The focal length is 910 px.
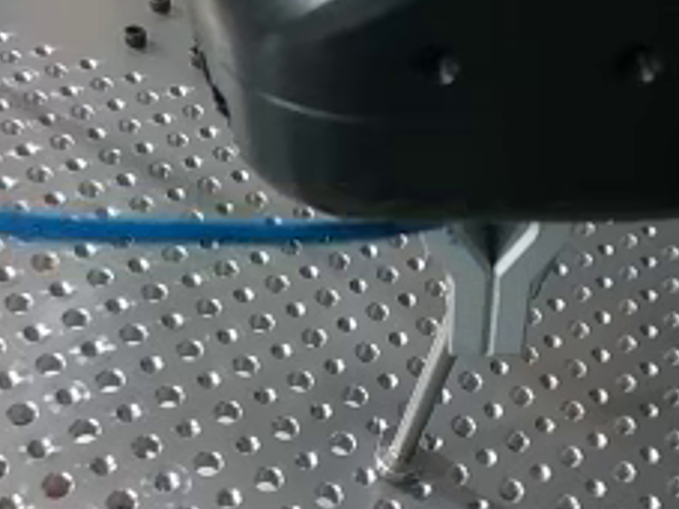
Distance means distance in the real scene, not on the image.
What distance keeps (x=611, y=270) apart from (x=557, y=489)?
113 millimetres

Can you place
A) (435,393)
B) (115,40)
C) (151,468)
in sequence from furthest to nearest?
(115,40) > (151,468) > (435,393)

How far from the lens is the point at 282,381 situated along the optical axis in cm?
31.9

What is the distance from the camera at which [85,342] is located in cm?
31.8

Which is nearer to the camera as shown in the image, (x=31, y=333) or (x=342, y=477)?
(x=342, y=477)

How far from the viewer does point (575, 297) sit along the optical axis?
367 mm

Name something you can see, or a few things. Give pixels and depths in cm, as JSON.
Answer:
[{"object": "thin post", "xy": [417, 405], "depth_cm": 27.4}]

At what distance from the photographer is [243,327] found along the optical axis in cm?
33.2

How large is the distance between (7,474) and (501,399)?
16.5 centimetres

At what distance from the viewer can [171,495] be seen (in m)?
0.285

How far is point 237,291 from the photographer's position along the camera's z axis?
1.126ft

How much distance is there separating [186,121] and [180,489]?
17.2 cm

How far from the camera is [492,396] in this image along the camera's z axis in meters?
0.328

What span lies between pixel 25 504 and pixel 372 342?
12.7cm

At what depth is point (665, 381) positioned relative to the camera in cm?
34.5

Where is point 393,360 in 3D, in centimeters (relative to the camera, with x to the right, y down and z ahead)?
(2.0, 3.9, 33.2)

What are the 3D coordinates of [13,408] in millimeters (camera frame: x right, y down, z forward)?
(-103, 49, 299)

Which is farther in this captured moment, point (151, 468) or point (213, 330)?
point (213, 330)
